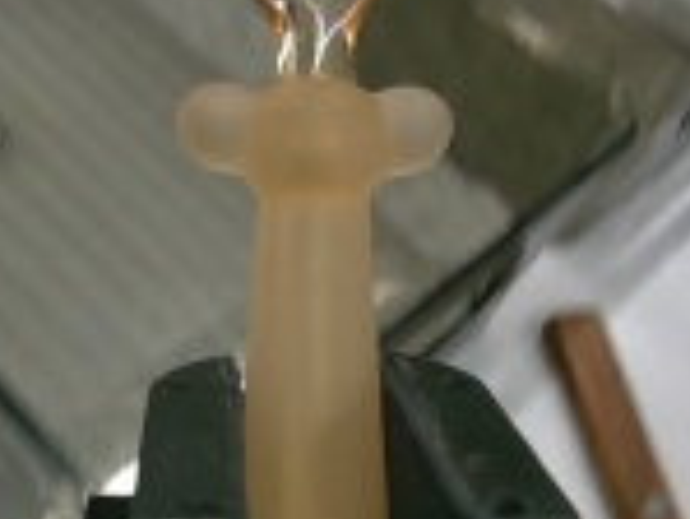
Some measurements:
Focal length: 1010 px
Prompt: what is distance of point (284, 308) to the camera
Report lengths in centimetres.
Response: 8.6 centimetres

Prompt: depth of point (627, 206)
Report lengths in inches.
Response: 13.1 inches

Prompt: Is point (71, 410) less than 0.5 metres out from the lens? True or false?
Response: True

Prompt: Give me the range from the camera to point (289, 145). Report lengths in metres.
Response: 0.085 metres

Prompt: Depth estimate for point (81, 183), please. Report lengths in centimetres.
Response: 27.2 centimetres

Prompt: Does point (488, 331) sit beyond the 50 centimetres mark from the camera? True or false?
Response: False

